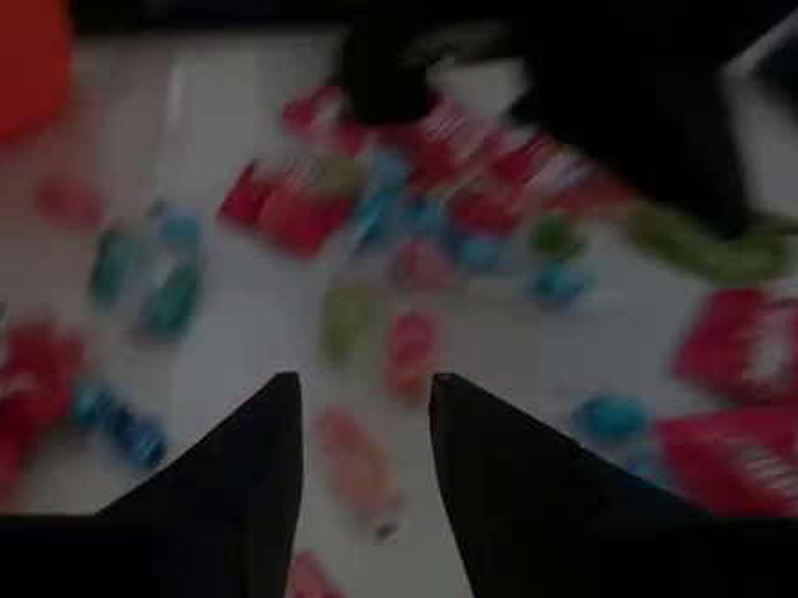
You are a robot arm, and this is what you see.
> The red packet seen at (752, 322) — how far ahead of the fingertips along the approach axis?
19.0 centimeters
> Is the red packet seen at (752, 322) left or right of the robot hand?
right
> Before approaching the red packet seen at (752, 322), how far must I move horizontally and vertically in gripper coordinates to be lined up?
right: 22.2 centimeters and down: 6.6 centimeters
